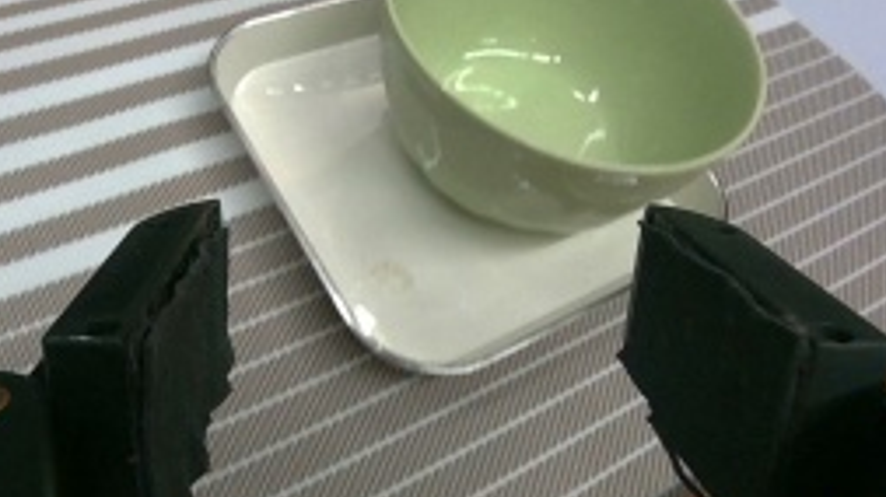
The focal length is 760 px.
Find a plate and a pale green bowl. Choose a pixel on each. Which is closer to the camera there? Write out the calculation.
Plate: at (450, 285), depth ≈ 24.4 cm
Pale green bowl: at (576, 61), depth ≈ 28.5 cm
Depths: 24.4 < 28.5
Closer to the camera: plate
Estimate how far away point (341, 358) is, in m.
0.225
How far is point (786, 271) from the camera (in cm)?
8.3
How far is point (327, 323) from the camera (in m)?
0.231
